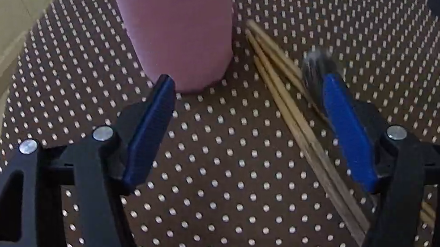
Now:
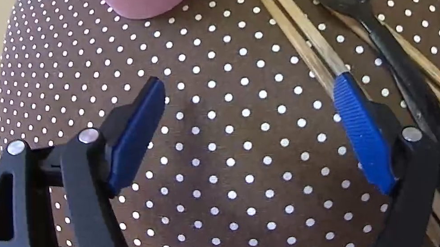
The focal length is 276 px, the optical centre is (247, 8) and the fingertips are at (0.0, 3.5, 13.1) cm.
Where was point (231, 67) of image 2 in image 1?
[245, 142]
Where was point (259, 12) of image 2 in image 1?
[269, 105]
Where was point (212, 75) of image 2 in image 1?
[230, 146]
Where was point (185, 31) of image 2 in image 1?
[211, 109]
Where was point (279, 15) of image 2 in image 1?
[284, 109]
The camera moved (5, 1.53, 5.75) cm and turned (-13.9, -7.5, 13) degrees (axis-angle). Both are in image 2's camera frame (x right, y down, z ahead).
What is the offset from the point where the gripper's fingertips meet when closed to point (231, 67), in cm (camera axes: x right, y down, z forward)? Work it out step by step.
Same point in image 1: (245, 142)
Lens distortion: significant, but it mostly cancels in the depth
Without the rotation = (245, 142) rotated by (13.9, 7.5, -13) degrees = (301, 62)
Disparity in x = 301 - 231 = 70 px
Pixels from centre = 301 - 247 = 54 px
Depth = (focal length * move right - pixels from centre * move ahead) / disparity = (276 * 5 - 54 * 5.75) / 70 = (1380 - 310.5) / 70 = 1069.5 / 70 = 15.3 cm
Right of the camera = (x - centre x) * depth / focal length = (231 - 247) * 15.3 / 276 = -0.9 cm
Down from the camera = (y - centre y) * depth / focal length = (67 - 8) * 15.3 / 276 = 3.3 cm
From the fingertips = (right, down, depth) - fingertips = (-0.9, 3.3, 15.3) - (0.0, 3.5, 13.1) = (-0.9, -0.2, 2.2) cm
Between the fingers? no
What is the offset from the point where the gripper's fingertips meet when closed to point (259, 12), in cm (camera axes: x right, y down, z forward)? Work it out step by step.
Same point in image 1: (269, 105)
Lens distortion: small
Without the rotation = (269, 105) rotated by (13.9, 7.5, -13) degrees = (317, 25)
Disparity in x = 317 - 259 = 58 px
Pixels from centre = 317 - 247 = 70 px
Depth = (focal length * move right - pixels from centre * move ahead) / disparity = (276 * 5 - 70 * 5.75) / 58 = (1380 - 402.5) / 58 = 977.5 / 58 = 16.9 cm
Right of the camera = (x - centre x) * depth / focal length = (259 - 247) * 16.9 / 276 = 0.7 cm
Down from the camera = (y - centre y) * depth / focal length = (12 - 8) * 16.9 / 276 = 0.2 cm
From the fingertips = (right, down, depth) - fingertips = (0.7, 0.2, 16.9) - (0.0, 3.5, 13.1) = (0.7, -3.3, 3.8) cm
Between the fingers? no
